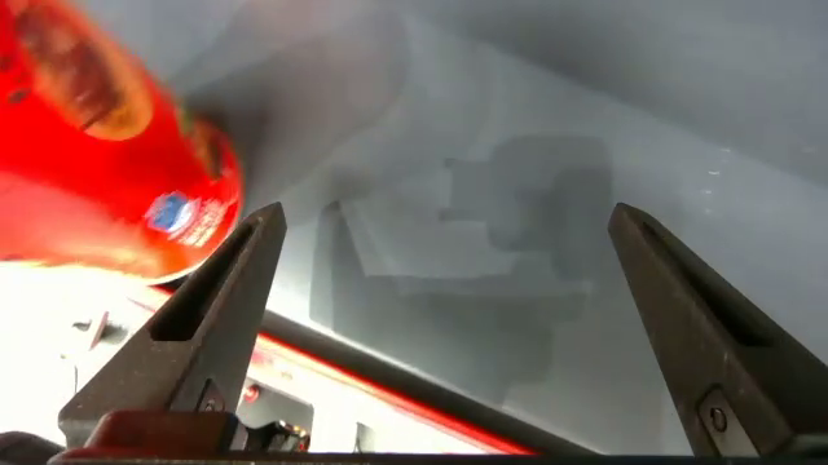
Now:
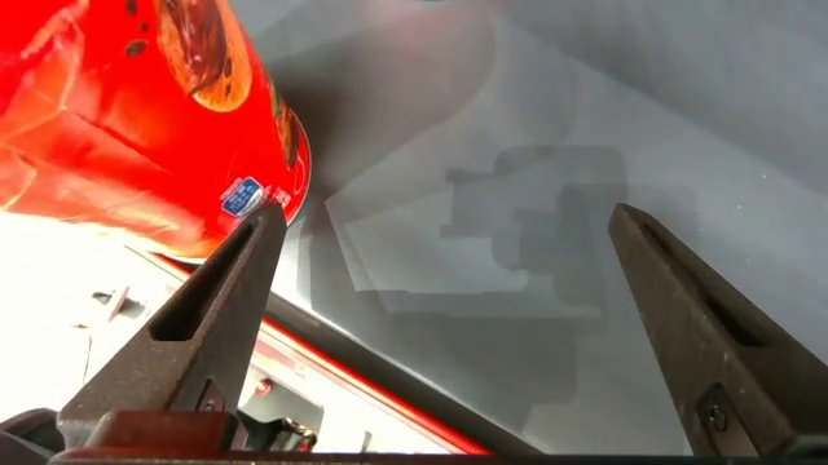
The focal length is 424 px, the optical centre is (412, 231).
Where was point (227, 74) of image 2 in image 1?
[121, 105]
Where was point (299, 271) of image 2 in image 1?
hidden
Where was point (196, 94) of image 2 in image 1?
[90, 128]
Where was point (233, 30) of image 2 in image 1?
[121, 67]
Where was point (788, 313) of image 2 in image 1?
hidden
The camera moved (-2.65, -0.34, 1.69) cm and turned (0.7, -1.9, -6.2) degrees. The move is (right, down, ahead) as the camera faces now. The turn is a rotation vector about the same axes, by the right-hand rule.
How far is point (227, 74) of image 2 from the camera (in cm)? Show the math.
In image 1: (121, 105)
Lens distortion: small
With the camera's turn undone = (121, 105) rotated by (-0.7, 1.9, 6.2) degrees = (157, 84)
Parallax in x = 157 - 227 = -70 px
Pixels from centre = 157 - 412 = -255 px
Depth = (focal length · move right - pixels from centre · move ahead) / parallax = (424 · (-2.65) - (-255) · 1.69) / (-70) = (-1123.6 - (-430.95)) / (-70) = -692.65 / (-70) = 9.9 cm
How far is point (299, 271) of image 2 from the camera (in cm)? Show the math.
In image 1: hidden, so can't triangulate
Estimated depth ≈ 14.8 cm
